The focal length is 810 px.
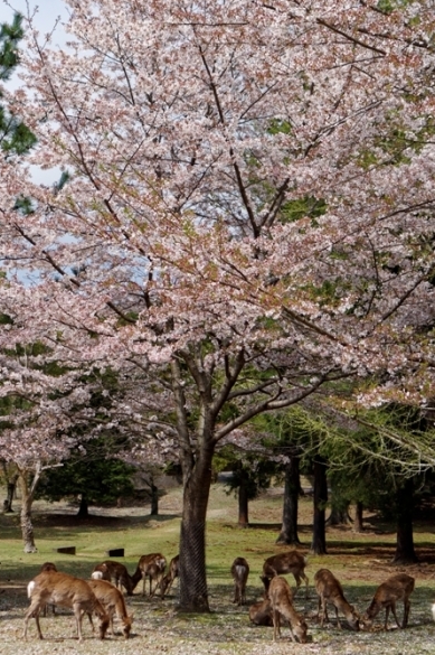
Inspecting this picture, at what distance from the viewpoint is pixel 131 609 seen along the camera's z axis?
1373cm

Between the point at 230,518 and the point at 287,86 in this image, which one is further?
the point at 230,518

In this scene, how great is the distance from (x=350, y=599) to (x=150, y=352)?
790cm

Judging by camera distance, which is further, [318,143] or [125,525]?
[125,525]

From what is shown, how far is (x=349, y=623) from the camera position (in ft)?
39.1

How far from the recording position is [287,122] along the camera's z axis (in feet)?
43.1

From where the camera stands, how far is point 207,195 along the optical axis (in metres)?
13.6

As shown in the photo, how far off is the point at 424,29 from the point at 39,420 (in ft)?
33.0

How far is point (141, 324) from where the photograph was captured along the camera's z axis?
438 inches

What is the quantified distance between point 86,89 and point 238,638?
8.74 metres

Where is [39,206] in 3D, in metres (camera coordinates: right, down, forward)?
(-2.76, -1.88, 12.52)

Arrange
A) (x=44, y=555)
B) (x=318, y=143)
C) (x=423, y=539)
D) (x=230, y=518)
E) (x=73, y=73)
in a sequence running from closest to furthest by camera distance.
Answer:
(x=318, y=143) < (x=73, y=73) < (x=44, y=555) < (x=423, y=539) < (x=230, y=518)

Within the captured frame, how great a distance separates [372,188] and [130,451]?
886 cm

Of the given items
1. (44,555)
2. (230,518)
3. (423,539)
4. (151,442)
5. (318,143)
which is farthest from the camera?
(230,518)

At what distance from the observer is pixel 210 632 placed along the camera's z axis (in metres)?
11.5

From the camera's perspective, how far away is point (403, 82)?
27.1ft

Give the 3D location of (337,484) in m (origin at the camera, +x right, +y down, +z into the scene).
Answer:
(4.33, 5.67, 29.19)

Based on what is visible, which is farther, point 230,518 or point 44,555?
point 230,518

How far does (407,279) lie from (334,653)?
5.32 metres

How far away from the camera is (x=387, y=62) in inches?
313

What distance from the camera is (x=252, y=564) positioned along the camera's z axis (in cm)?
2429

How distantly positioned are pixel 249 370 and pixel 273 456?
1.99m

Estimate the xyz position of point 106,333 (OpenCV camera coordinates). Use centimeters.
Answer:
(-161, 8, 1171)
